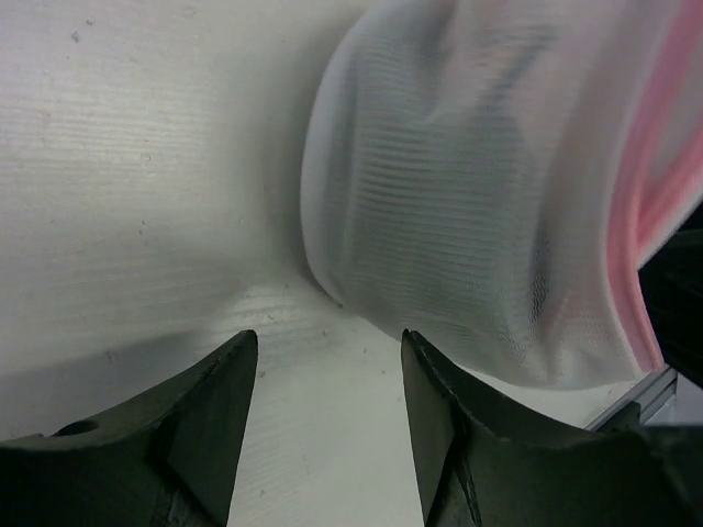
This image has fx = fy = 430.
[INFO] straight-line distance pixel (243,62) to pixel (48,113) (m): 0.069
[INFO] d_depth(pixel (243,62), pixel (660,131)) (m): 0.059
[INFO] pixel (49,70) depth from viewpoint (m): 0.126
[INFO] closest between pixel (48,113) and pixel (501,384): pixel (48,113)
